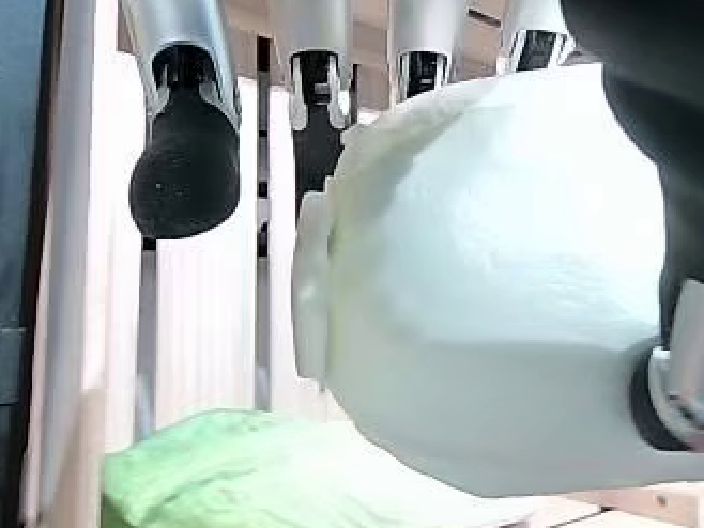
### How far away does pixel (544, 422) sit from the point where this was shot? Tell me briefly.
110 millimeters, roughly.

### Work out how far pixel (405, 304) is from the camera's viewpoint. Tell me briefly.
Roughly 111 millimeters from the viewpoint.

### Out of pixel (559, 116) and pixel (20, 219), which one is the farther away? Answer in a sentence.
I think pixel (20, 219).

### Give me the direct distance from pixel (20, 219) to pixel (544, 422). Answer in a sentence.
My estimate is 215 millimeters.

